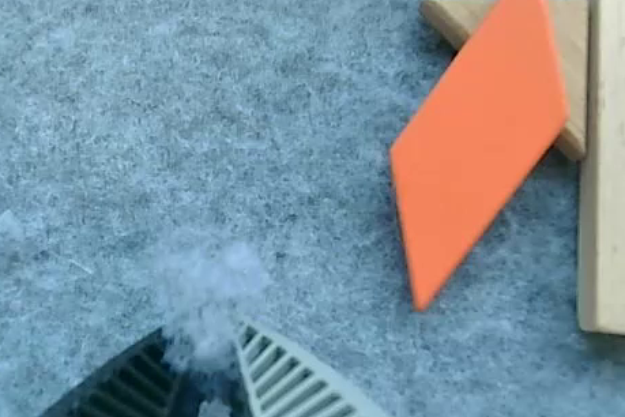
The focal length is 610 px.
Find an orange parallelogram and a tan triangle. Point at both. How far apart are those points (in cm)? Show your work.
Orange parallelogram: at (493, 115), depth ≈ 11.3 cm
Tan triangle: at (454, 17), depth ≈ 12.7 cm
Gap in the image plane ≈ 2.3 cm
Depth gap = 12.7 - 11.3 = 1.4 cm
Straight-line distance = √(gap in the image plane² + depth gap²) = √(2.3² + 1.4²) = 2.7 cm
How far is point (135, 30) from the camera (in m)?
0.14
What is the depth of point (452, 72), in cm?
11.7
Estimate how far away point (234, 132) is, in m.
0.13
